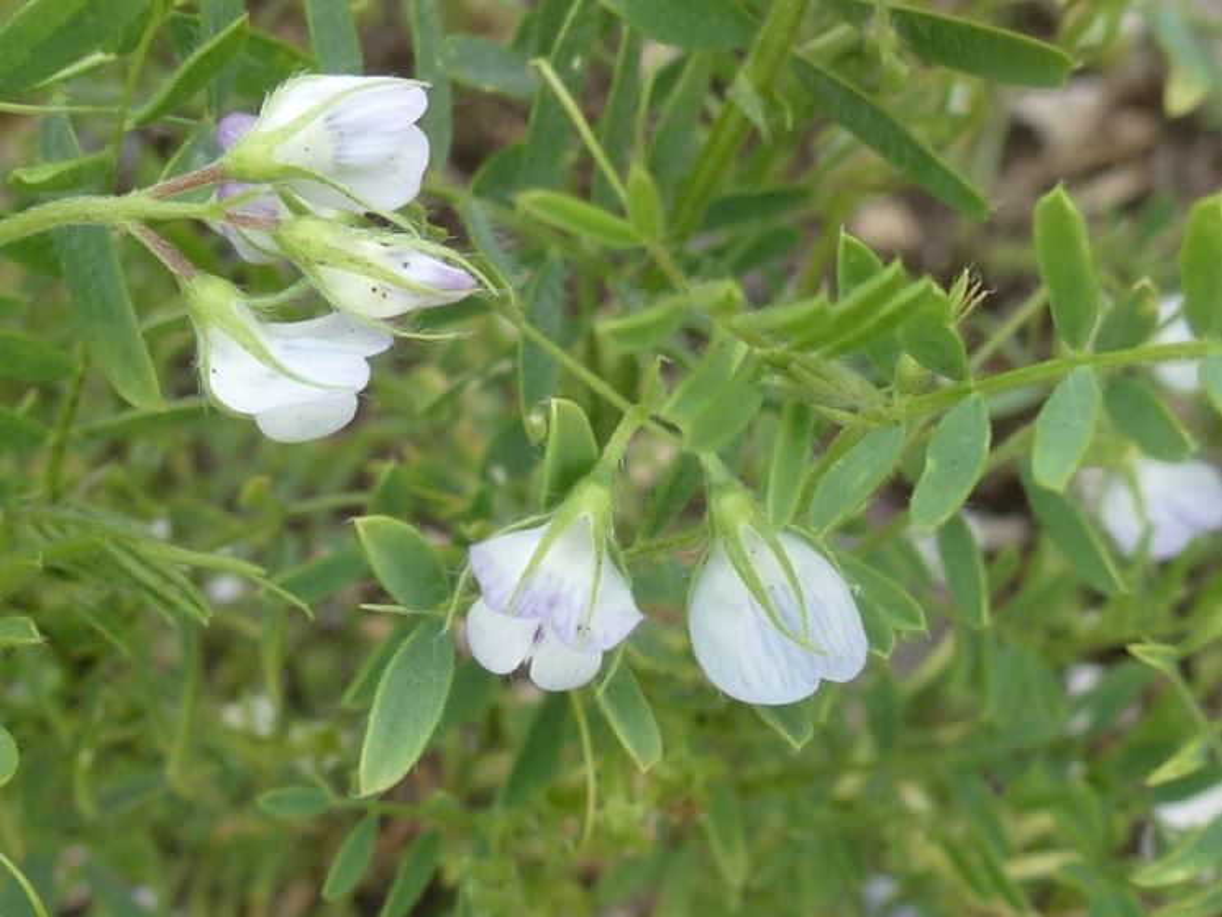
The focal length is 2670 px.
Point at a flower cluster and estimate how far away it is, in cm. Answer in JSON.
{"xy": [730, 602], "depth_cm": 9.8}
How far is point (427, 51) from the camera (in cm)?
11.7
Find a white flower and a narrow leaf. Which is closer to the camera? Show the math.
White flower: pixel (338, 141), depth ≈ 9.8 cm
Narrow leaf: pixel (889, 138), depth ≈ 11.9 cm
Compare the depths: 9.8 < 11.9
Closer to the camera: white flower
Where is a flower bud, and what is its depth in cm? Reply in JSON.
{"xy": [373, 268], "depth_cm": 9.4}
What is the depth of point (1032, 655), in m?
0.14
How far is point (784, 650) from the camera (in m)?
0.10
